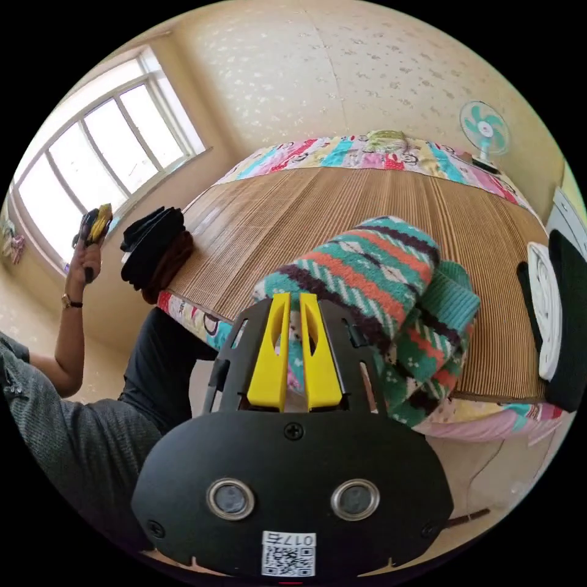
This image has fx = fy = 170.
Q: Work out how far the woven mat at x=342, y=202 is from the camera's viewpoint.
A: 0.510 m
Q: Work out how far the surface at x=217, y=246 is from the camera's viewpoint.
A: 0.581 m
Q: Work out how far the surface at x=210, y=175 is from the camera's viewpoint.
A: 1.356 m
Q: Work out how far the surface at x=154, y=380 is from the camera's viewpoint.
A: 0.367 m
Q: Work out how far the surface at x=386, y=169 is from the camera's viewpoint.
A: 0.570 m
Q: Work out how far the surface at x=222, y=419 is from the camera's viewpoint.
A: 0.046 m
